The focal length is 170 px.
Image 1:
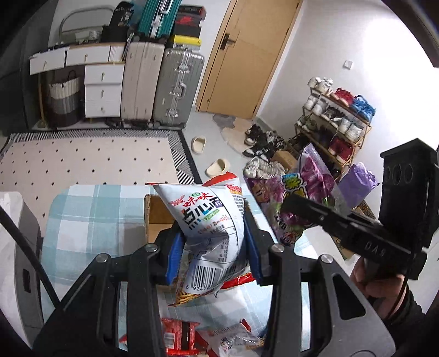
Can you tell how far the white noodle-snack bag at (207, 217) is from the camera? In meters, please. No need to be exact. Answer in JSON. {"answer_m": 0.1}
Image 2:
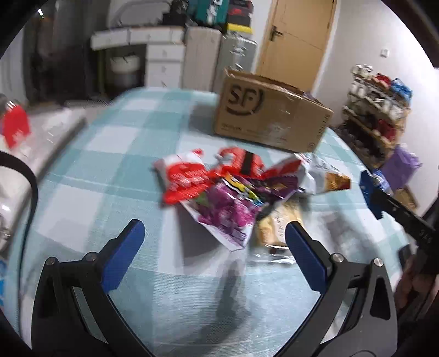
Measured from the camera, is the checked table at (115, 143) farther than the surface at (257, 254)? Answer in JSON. {"answer": true}
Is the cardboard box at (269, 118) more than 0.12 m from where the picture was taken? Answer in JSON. {"answer": true}
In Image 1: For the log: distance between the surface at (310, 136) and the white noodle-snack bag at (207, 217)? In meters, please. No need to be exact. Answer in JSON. {"answer_m": 2.0}
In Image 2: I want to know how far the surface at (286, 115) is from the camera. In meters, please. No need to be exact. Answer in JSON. {"answer_m": 0.3}
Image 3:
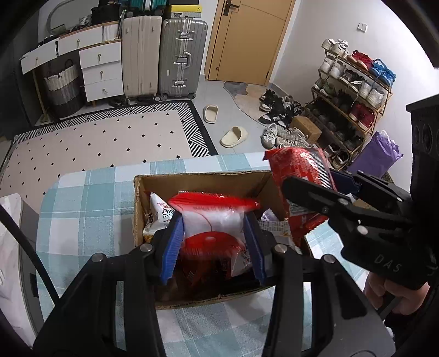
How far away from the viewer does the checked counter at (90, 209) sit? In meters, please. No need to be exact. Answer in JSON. {"answer_m": 0.3}
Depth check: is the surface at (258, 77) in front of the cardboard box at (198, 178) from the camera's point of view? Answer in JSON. {"answer": false}
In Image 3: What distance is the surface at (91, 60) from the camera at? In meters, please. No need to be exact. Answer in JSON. {"answer_m": 0.9}
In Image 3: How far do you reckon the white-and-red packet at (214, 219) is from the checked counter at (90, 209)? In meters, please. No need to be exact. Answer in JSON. {"answer_m": 0.3}
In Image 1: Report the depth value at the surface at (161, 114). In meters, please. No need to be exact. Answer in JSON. {"answer_m": 1.6}
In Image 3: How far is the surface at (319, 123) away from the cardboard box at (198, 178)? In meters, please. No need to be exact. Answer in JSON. {"answer_m": 1.8}
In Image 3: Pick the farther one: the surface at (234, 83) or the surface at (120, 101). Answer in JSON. {"answer": "surface at (234, 83)"}
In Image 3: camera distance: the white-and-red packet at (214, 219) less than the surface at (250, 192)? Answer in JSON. {"answer": true}
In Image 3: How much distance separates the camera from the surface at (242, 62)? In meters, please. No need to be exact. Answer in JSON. {"answer_m": 2.1}
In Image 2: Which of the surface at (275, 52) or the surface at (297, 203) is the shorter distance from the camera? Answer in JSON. {"answer": "surface at (297, 203)"}
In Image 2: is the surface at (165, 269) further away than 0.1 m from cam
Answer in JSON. {"answer": true}
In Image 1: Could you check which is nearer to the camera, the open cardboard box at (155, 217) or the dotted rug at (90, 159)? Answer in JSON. {"answer": "open cardboard box"}
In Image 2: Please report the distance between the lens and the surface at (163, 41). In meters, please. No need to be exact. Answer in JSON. {"answer_m": 1.3}
